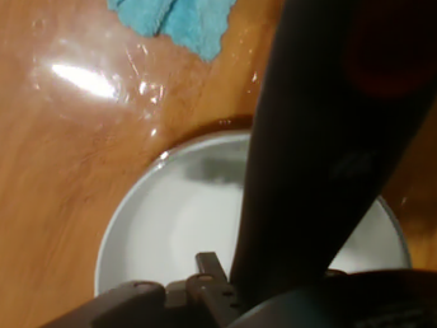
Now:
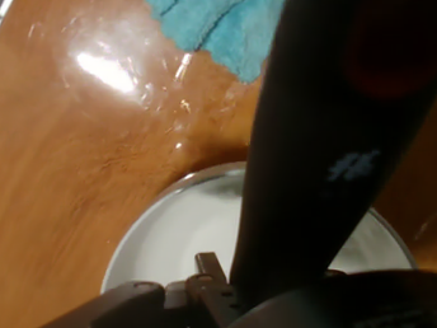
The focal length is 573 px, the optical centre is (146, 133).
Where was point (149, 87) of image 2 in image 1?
[116, 78]
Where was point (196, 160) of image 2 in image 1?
[170, 142]
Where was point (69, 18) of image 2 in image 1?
[30, 21]
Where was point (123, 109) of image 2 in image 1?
[94, 104]
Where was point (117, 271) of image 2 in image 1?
[107, 257]
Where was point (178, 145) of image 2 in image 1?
[153, 132]
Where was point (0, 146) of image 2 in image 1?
out of view
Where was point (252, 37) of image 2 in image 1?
[208, 15]
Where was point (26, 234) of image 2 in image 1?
[16, 239]
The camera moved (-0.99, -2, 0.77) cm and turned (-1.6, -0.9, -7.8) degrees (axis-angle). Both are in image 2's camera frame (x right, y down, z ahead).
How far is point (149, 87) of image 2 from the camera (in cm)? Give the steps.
Same point in image 1: (116, 78)
Lens distortion: small
With the camera's turn undone = (116, 78) rotated by (1.6, 0.9, 7.8) degrees = (134, 59)
Disparity in y = 59 − 87 = -28 px
Pixels from centre = 59 − 133 = -74 px
Depth = (focal length × move down − pixels from centre × move ahead) / disparity = (573 × (-2) − (-74) × 0.77) / (-28) = (-1146 − (-56.98)) / (-28) = -1089.02 / (-28) = 38.9 cm
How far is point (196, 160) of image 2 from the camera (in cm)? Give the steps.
Same point in image 1: (170, 142)
Lens distortion: small
With the camera's turn undone = (170, 142) rotated by (1.6, 0.9, 7.8) degrees = (179, 130)
Disparity in y = 130 − 160 = -30 px
Pixels from centre = 130 − 133 = -3 px
Depth = (focal length × move down − pixels from centre × move ahead) / disparity = (573 × (-2) − (-3) × 0.77) / (-30) = (-1146 − (-2.31)) / (-30) = -1143.69 / (-30) = 38.1 cm
